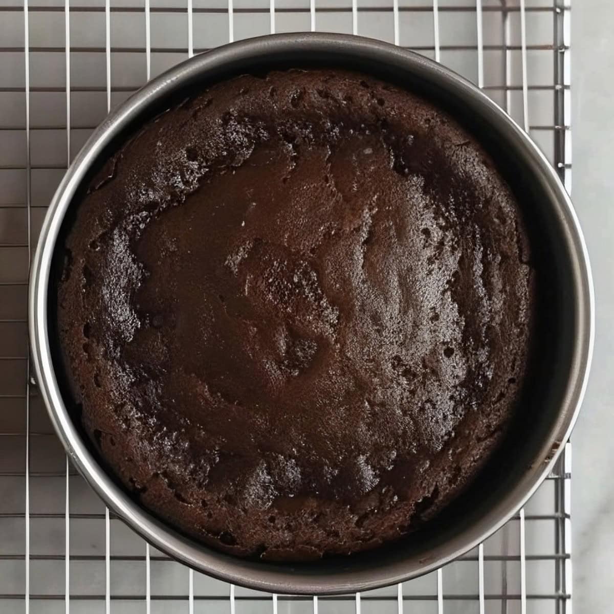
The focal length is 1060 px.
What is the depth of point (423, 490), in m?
0.415
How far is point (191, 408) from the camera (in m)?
0.408
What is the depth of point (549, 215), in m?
0.406
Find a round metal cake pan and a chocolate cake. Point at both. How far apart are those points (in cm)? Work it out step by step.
Round metal cake pan: at (557, 343), depth ≈ 41.4 cm
Chocolate cake: at (297, 312), depth ≈ 40.2 cm
Gap across the image ≈ 10.2 cm
Depth gap = 41.4 - 40.2 = 1.2 cm
Total distance = sqrt(gap across the image^2 + depth gap^2) = sqrt(10.2^2 + 1.2^2) = 10.3 cm
